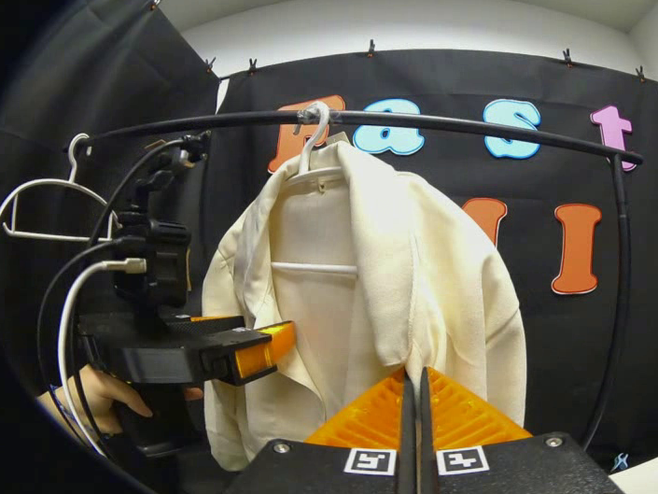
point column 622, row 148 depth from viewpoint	622 millimetres.
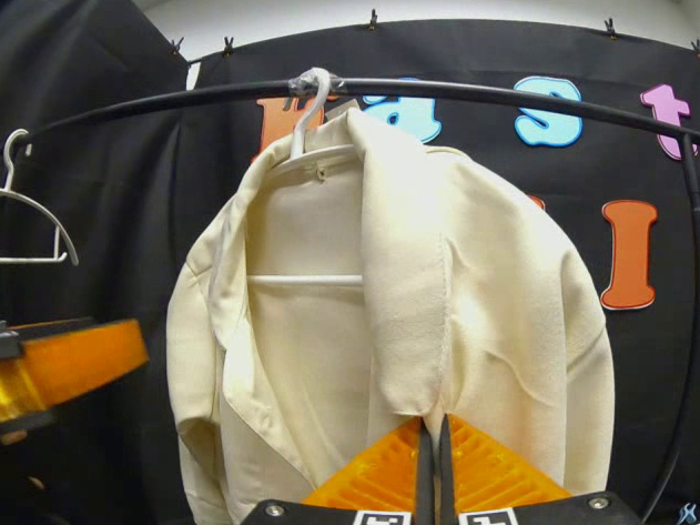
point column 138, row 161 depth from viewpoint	916 millimetres.
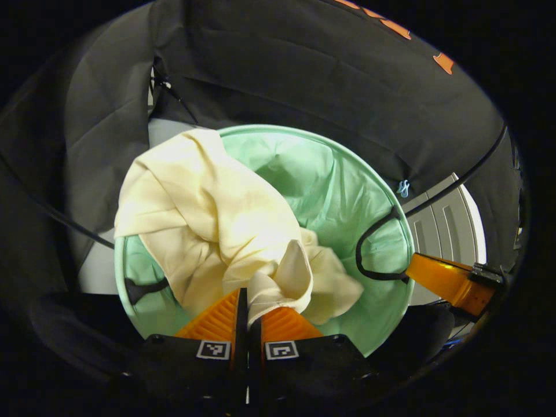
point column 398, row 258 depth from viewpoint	229 millimetres.
